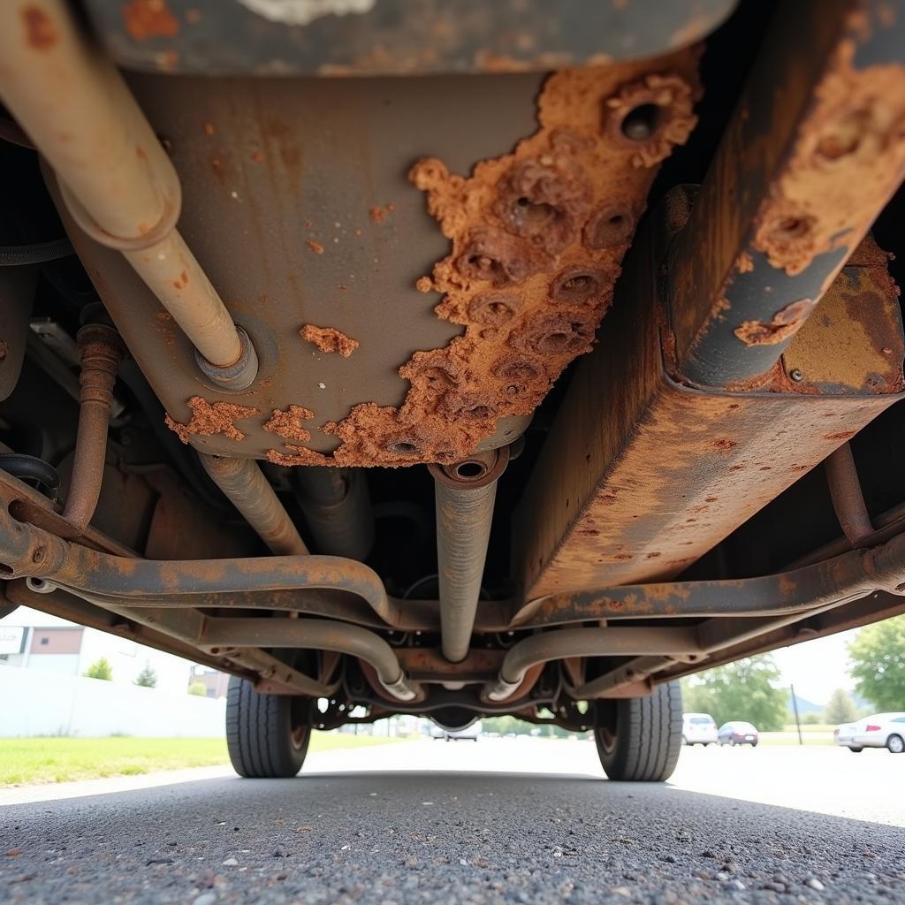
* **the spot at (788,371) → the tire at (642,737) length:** 180.0 centimetres
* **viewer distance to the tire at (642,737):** 250.7 centimetres
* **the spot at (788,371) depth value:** 93.9 centimetres
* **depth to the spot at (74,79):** 68.9 centimetres
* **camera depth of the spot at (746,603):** 137.1 centimetres
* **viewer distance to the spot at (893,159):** 72.3 centimetres
